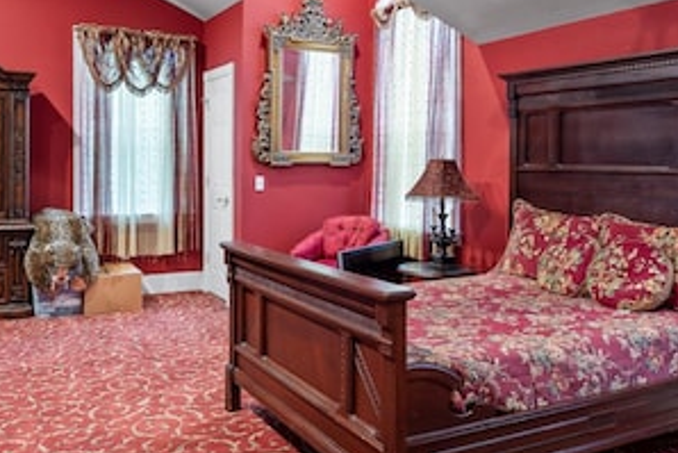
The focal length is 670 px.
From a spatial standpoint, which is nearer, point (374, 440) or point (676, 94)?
point (374, 440)

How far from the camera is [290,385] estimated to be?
2.97m

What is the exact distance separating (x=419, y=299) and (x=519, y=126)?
1.60 meters

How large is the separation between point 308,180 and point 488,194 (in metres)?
1.73

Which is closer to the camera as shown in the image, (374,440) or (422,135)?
(374,440)

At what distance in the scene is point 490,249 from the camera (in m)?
4.89

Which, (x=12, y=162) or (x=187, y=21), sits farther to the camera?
(x=187, y=21)

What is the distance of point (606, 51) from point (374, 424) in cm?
270

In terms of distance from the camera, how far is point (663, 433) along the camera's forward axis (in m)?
3.13

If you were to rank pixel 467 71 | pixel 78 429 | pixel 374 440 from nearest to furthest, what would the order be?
pixel 374 440 < pixel 78 429 < pixel 467 71

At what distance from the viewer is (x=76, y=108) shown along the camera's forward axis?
5873 mm

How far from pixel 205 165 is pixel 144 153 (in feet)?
1.98

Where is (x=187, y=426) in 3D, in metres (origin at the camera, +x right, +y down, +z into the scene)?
(-0.75, 0.97, 3.36)

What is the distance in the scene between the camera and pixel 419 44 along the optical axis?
17.6 ft

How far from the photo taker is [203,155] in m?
6.48

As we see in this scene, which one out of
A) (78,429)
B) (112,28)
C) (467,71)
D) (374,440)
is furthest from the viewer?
(112,28)

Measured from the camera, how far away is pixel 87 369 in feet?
13.7

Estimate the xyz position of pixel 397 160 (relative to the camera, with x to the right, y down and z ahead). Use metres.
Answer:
(0.49, -0.58, 5.69)

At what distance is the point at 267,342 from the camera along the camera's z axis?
3.24 meters

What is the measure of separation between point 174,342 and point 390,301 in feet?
9.66

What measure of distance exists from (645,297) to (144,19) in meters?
4.95

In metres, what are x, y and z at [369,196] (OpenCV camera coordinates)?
(0.28, -0.29, 6.12)

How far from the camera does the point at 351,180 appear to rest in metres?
6.14
